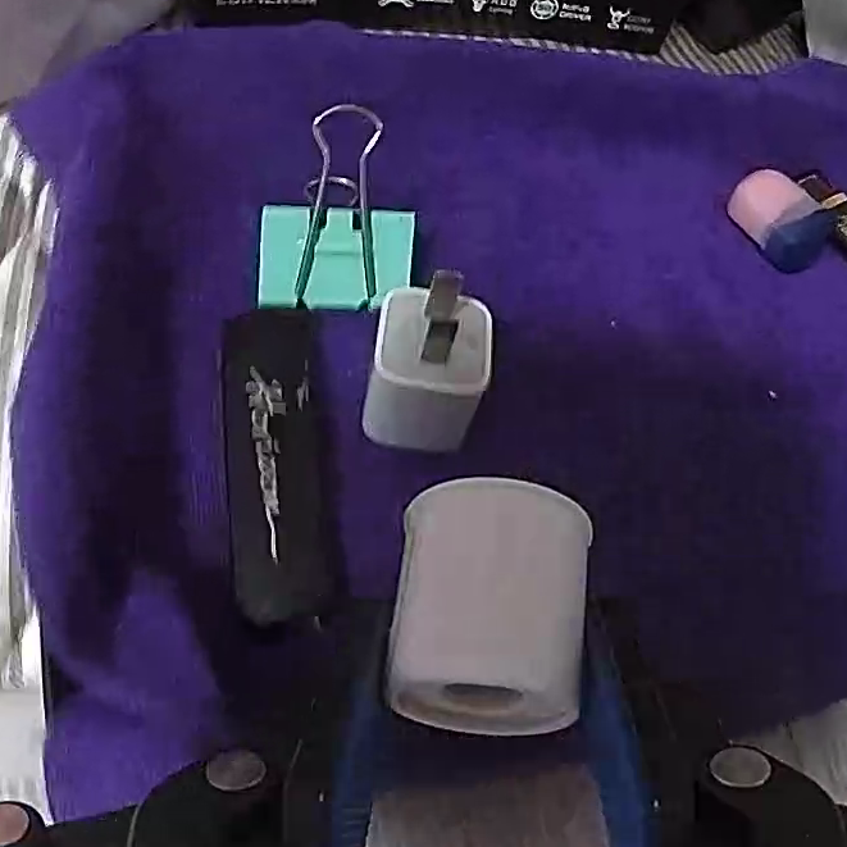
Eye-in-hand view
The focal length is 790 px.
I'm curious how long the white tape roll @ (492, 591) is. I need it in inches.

It's about 1.5 in long.

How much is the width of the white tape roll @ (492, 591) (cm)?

The white tape roll @ (492, 591): about 2.7 cm.

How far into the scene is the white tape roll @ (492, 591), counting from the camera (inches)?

The depth is 4.2 in.

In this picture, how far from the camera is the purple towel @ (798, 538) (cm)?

It's roughly 20.8 cm from the lens.

